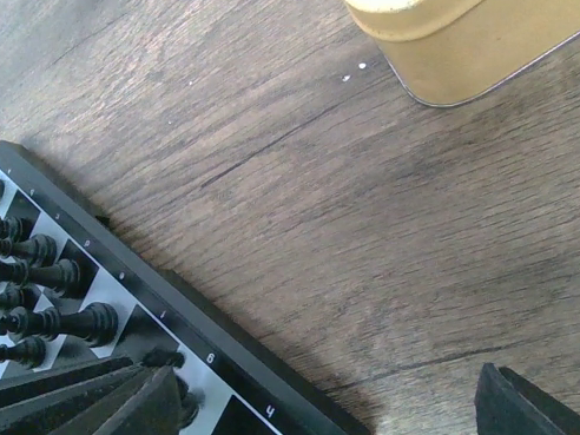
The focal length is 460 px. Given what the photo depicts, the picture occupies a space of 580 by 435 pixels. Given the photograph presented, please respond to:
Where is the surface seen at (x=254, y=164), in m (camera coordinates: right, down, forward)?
(-0.016, -0.023, 0.204)

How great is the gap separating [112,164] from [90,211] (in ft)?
0.106

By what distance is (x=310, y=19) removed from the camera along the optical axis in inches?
8.05

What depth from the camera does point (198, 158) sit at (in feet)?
0.734

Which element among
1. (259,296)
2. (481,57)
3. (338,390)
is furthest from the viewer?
(259,296)

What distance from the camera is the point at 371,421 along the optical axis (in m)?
0.153

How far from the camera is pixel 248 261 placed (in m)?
0.195

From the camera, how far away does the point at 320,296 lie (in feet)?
0.570

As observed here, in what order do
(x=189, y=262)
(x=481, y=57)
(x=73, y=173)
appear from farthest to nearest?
(x=73, y=173), (x=189, y=262), (x=481, y=57)

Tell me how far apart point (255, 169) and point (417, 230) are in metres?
0.079

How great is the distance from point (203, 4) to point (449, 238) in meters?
0.181

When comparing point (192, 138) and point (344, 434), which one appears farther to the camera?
point (192, 138)

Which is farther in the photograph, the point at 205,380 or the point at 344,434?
the point at 205,380

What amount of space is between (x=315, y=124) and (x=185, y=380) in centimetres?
11.4

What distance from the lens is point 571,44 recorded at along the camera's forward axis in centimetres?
14.4

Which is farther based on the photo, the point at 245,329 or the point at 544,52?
the point at 245,329

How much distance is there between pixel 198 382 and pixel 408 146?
118 millimetres

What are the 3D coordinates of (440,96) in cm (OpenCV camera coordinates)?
(5.2, -4.2, 15.6)

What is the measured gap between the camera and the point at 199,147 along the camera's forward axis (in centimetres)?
22.5

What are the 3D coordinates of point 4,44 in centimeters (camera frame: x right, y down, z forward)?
(-21.4, -13.0, 35.9)

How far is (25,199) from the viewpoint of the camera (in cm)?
26.6

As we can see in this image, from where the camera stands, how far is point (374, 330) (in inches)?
6.28

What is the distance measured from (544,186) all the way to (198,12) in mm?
193
